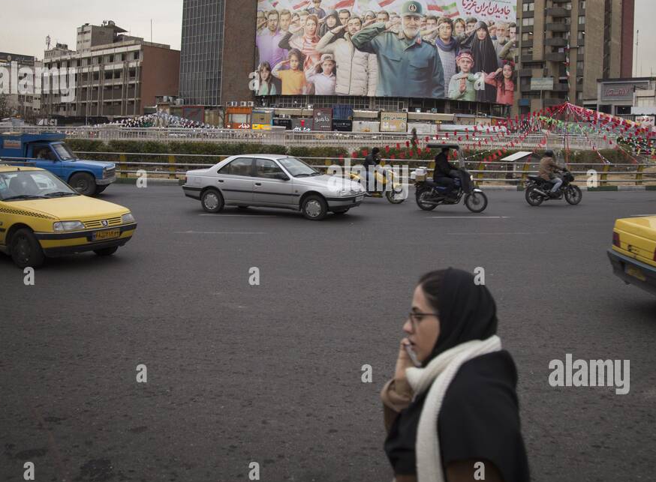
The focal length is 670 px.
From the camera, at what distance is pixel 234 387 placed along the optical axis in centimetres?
498

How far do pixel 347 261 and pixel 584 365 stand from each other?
5.13 m

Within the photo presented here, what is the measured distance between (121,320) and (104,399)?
2142mm

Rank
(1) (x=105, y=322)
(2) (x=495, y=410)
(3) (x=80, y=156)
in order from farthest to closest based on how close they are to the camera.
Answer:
1. (3) (x=80, y=156)
2. (1) (x=105, y=322)
3. (2) (x=495, y=410)

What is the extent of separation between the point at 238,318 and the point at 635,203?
17.7 metres

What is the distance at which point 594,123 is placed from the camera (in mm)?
39553

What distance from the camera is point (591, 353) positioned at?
575 centimetres

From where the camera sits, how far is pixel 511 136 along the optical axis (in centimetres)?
3823

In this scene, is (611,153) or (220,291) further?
(611,153)

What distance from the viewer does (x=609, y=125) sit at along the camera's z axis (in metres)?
37.8

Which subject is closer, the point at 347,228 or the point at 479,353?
the point at 479,353

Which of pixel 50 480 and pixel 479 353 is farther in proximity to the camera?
pixel 50 480

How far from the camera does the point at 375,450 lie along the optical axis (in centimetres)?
396

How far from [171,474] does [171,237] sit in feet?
30.2

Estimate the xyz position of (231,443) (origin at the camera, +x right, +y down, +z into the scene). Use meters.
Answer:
(-0.56, 1.19, 4.06)

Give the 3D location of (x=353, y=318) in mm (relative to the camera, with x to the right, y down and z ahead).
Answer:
(260, 780, 6869)

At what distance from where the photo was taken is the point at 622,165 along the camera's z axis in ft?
91.1

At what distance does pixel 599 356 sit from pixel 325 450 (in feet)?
9.52

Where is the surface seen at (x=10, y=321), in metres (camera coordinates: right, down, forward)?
(-3.08, 0.77, 6.79)

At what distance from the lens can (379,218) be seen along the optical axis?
16.0 meters

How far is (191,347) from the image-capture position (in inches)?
233

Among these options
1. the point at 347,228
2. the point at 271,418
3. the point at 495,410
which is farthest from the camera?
the point at 347,228

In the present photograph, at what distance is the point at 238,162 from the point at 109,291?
8915 mm
